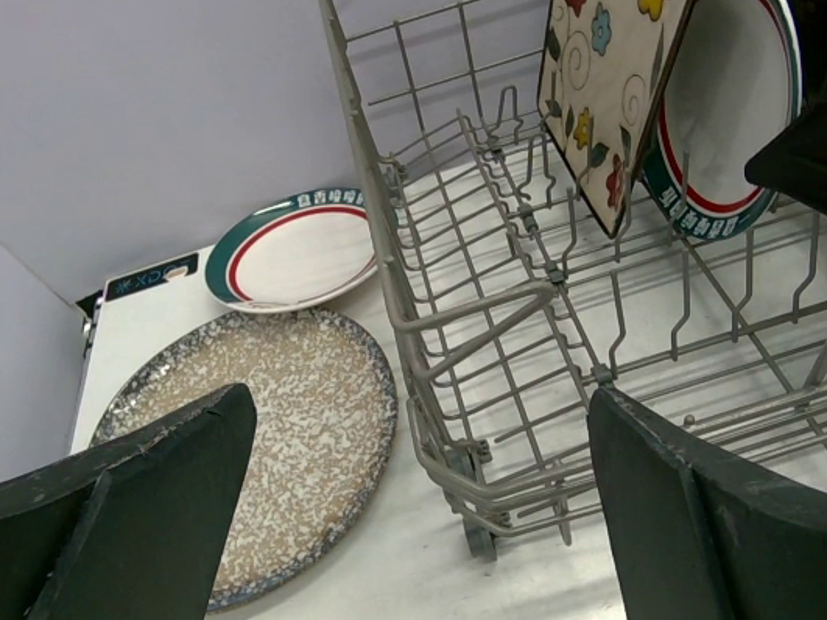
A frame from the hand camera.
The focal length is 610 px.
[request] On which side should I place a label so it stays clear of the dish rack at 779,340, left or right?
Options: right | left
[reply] left
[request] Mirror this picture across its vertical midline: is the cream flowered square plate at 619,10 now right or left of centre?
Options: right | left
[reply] left
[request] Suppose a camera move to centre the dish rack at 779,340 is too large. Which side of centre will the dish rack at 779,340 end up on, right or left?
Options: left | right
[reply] left
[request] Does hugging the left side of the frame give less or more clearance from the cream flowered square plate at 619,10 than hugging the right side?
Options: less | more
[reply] more
